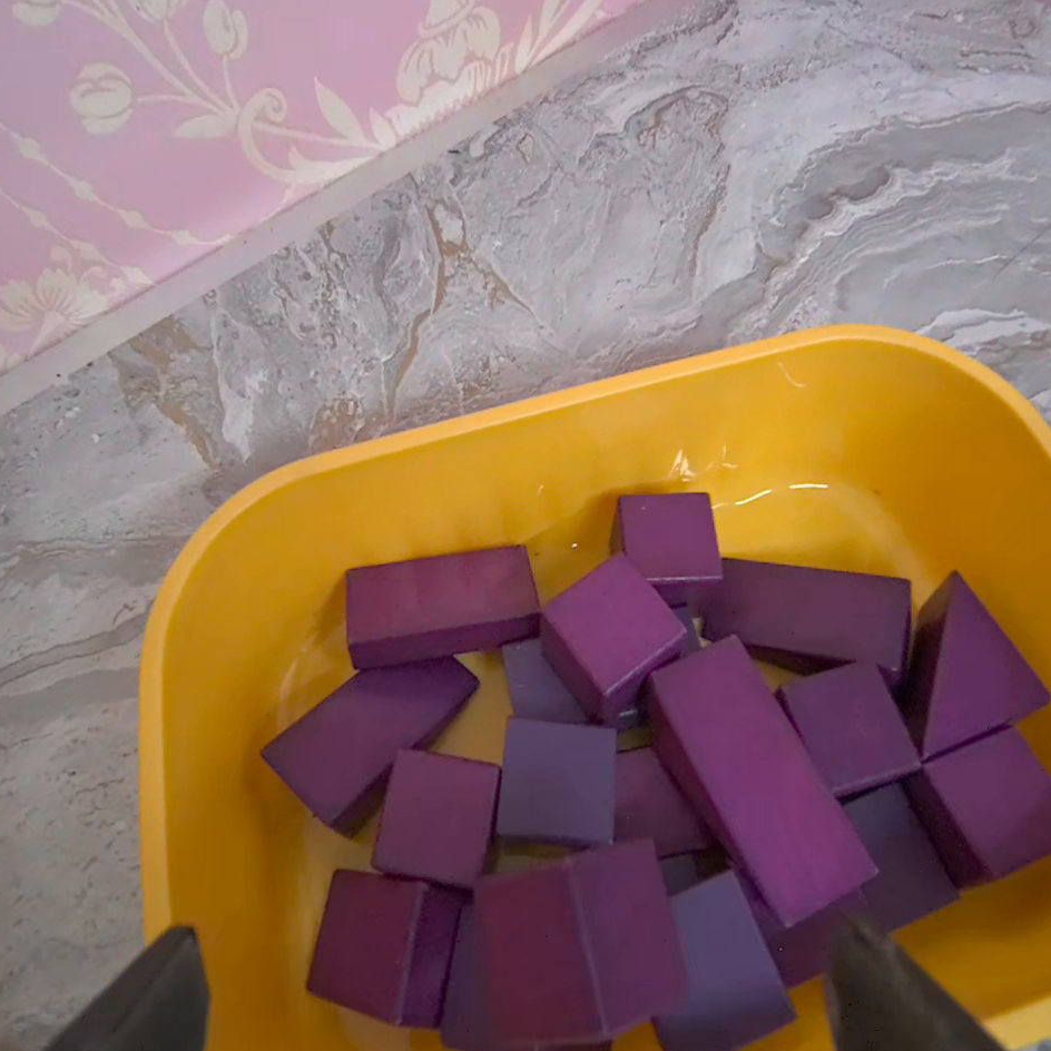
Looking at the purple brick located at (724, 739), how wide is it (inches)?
1.3 inches
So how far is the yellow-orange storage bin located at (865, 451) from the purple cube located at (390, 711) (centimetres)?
17.4 centimetres
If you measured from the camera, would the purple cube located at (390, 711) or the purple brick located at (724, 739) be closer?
The purple brick
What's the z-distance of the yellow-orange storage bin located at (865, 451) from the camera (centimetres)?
25.1 centimetres
